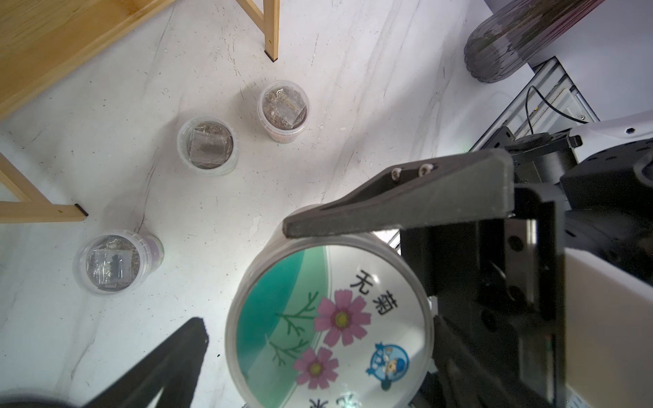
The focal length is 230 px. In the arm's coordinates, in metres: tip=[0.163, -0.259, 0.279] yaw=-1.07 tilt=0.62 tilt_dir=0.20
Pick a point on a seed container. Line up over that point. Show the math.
Seed container: pixel (328, 329)
Where the gripper would land: (321, 330)
Gap right in the image ~ 0.001 m
Gap up in the image ~ 0.003 m
Image right, in the arm's axes = (cos(yaw), sin(yaw)) = (cos(-1.07), sin(-1.07)) = (0.480, -0.877)
Image up, in the arm's axes = (-sin(yaw), cos(yaw)) = (0.877, 0.480)
Move = gap right * image right + gap up * image up = 0.001 * (0.480, -0.877) + 0.003 * (0.877, 0.480) = (0.003, 0.001) m
New position = tip + move = (0.163, -0.259) + (0.003, 0.001) = (0.166, -0.258) m
Distance to move = sqrt(0.003**2 + 0.001**2) = 0.003 m
Lined up to begin with (within 0.02 m)? 0.003 < 0.02, so yes
